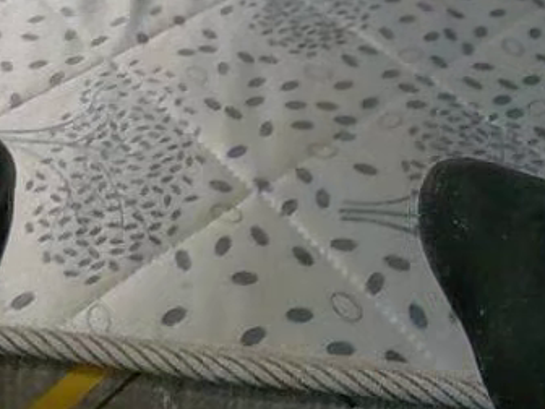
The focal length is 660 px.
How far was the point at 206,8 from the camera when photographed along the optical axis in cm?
32.7

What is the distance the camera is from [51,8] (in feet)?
1.063

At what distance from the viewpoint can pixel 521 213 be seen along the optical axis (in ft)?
0.277

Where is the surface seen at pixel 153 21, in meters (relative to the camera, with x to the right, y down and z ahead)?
(-0.060, -0.091, 0.320)

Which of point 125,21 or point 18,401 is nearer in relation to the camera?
point 18,401

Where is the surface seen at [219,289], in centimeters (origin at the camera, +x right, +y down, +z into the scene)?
(-1.9, 3.0, 23.6)

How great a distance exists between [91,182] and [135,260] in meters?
0.041

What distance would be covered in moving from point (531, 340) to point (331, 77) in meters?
0.231

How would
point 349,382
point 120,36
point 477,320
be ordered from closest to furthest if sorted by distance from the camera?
1. point 477,320
2. point 349,382
3. point 120,36

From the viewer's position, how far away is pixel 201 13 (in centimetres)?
32.5

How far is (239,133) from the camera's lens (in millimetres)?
279

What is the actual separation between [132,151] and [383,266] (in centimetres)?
10.9

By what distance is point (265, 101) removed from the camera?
0.290m

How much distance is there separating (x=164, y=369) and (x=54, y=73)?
15.2 centimetres

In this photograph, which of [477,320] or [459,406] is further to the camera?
[459,406]

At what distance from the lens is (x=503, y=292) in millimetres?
86

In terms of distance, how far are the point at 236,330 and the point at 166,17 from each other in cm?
17.1

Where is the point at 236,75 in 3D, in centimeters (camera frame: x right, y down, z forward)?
(-1.7, -5.9, 29.9)

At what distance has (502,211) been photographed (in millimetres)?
88

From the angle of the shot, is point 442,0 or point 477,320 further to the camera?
point 442,0

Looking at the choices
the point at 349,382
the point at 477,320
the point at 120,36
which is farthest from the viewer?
the point at 120,36

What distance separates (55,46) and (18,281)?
0.129m

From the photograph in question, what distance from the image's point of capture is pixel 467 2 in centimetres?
33.8
